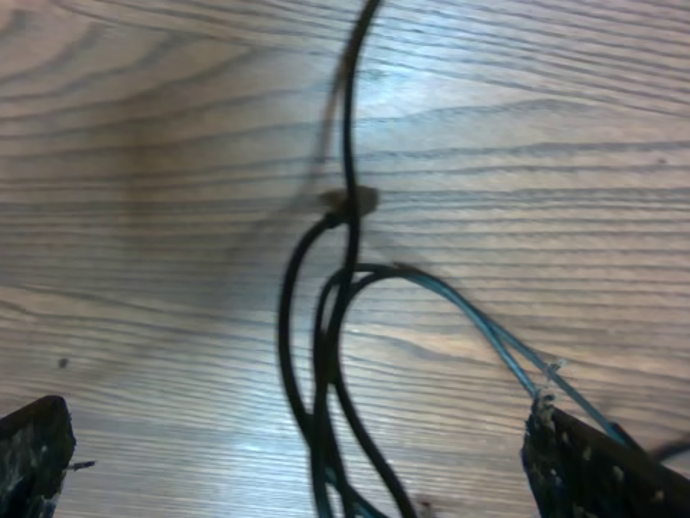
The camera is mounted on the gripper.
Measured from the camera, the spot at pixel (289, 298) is 22.8 cm away.
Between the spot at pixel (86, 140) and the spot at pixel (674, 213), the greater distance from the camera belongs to the spot at pixel (674, 213).
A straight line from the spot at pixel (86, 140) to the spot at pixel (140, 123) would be 2.5 cm long.
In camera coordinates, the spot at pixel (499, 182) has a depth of 22.3 cm.
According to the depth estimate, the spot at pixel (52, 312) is 21.5 cm from the camera.
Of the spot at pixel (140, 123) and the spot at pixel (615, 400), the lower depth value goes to the spot at pixel (140, 123).
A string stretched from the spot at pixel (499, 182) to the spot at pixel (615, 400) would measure 14.9 cm.
